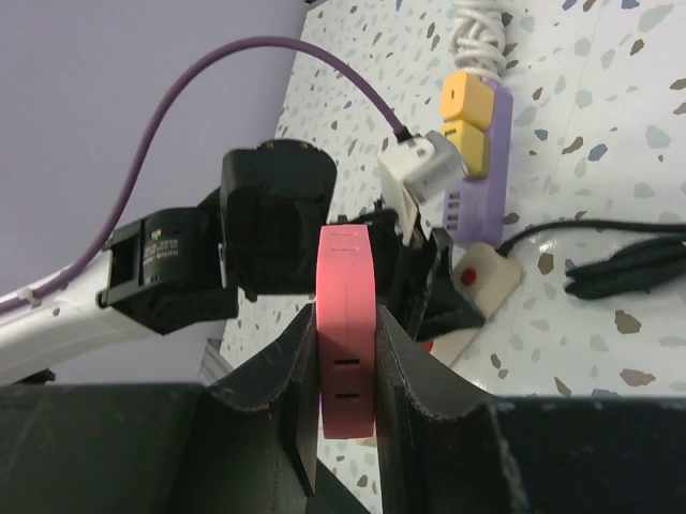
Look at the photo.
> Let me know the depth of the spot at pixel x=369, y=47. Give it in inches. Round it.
25 inches
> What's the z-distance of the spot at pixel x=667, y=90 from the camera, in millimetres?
311 millimetres
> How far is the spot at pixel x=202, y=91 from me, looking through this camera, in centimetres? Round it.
79 centimetres
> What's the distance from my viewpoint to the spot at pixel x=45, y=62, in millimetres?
648 millimetres
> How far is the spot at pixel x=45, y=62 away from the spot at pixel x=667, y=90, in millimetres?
809 millimetres
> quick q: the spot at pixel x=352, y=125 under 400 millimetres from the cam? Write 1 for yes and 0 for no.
0
